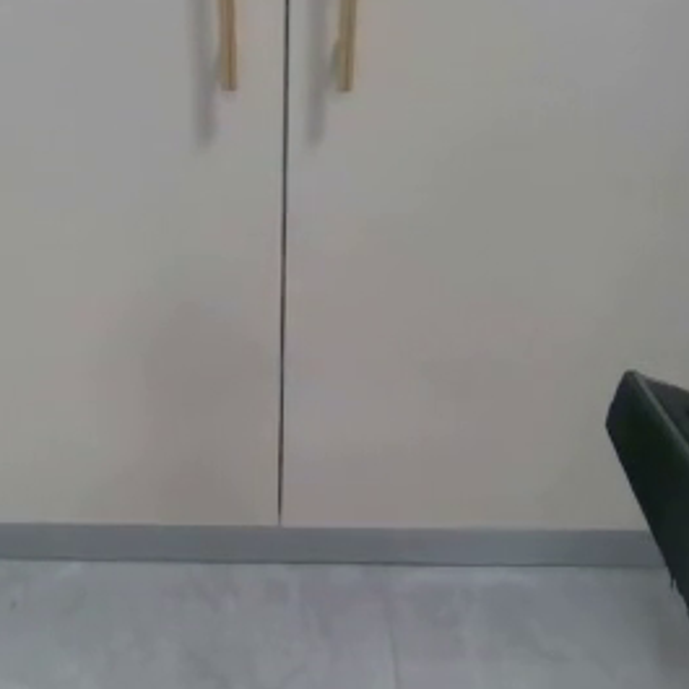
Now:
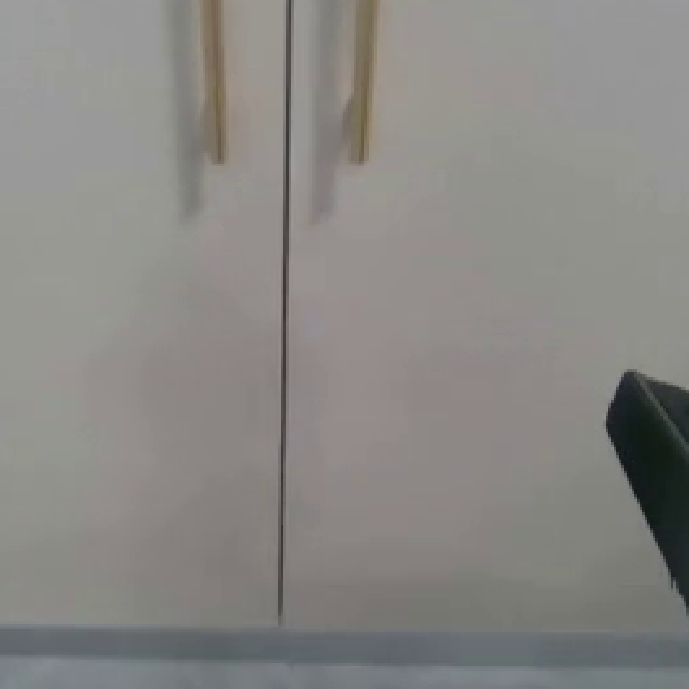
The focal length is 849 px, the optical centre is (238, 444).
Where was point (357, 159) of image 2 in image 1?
[344, 89]
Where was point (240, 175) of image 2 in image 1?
[245, 102]
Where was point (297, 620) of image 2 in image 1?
[296, 514]
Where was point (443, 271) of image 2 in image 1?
[415, 186]
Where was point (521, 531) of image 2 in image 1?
[488, 427]
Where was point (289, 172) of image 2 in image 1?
[287, 100]
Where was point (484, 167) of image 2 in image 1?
[447, 95]
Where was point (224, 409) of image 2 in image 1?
[232, 313]
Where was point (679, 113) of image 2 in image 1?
[605, 47]
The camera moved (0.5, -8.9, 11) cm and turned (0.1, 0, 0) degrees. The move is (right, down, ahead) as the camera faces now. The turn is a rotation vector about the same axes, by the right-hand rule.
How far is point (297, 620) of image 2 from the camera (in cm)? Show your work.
Same point in image 1: (296, 514)
Lens distortion: small
Without the rotation = (296, 514) rotated by (-0.1, 0, 0) degrees = (296, 515)
Disparity in y = 515 − 620 = -105 px
Pixels from centre = 515 − 444 = 71 px
Depth = (focal length × move down − pixels from centre × move ahead) ÷ disparity = (849 × (-8.9) − 71 × 11) ÷ (-105) = (-7556.1 − 781) ÷ (-105) = -8337.1 ÷ (-105) = 79.4 cm
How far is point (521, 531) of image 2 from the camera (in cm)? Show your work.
Same point in image 1: (488, 427)
Lens distortion: small
Without the rotation = (488, 427) rotated by (-0.1, 0, 0) degrees = (488, 428)
Disparity in y = 428 − 531 = -103 px
Pixels from centre = 428 − 444 = -16 px
Depth = (focal length × move down − pixels from centre × move ahead) ÷ disparity = (849 × (-8.9) − (-16) × 11) ÷ (-103) = (-7556.1 − (-176)) ÷ (-103) = -7380.1 ÷ (-103) = 71.7 cm
